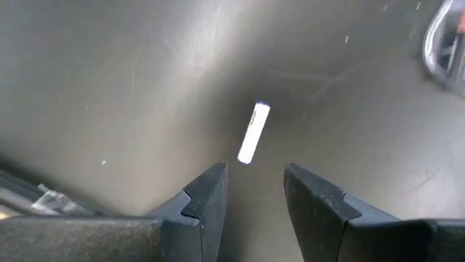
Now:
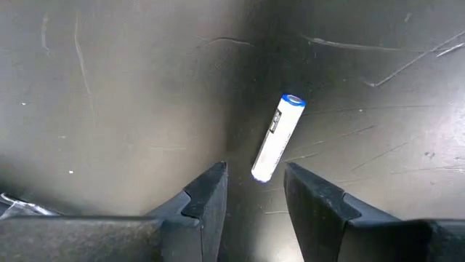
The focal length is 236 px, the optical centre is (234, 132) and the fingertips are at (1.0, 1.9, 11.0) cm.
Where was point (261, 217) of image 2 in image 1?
[255, 218]
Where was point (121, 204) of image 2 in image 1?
[137, 199]
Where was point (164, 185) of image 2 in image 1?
[171, 184]
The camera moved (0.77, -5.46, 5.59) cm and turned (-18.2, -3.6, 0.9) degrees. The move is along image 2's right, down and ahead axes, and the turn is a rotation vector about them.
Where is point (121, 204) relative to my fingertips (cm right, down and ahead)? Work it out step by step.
Match in image 1: (137, 199)
Lens distortion: small
Corrected for the turn = (137, 199) rotated by (18.2, 3.6, -0.9) degrees = (158, 123)
Disparity in y = 123 - 204 = -81 px
Pixels from centre = 123 - 132 = -9 px
Depth = (focal length × move down - pixels from centre × move ahead) / disparity = (236 × (-5.46) - (-9) × 5.59) / (-81) = (-1288.56 - (-50.31)) / (-81) = -1238.25 / (-81) = 15.3 cm
Right of the camera = (x - centre x) × depth / focal length = (121 - 234) × 15.3 / 236 = -7.3 cm
Down from the camera = (y - centre y) × depth / focal length = (204 - 132) × 15.3 / 236 = 4.7 cm
Offset = (right, down, depth) - fingertips = (-7.3, 4.7, 15.3) - (1.0, 1.9, 11.0) = (-8.3, 2.8, 4.3) cm
Between the fingers? no
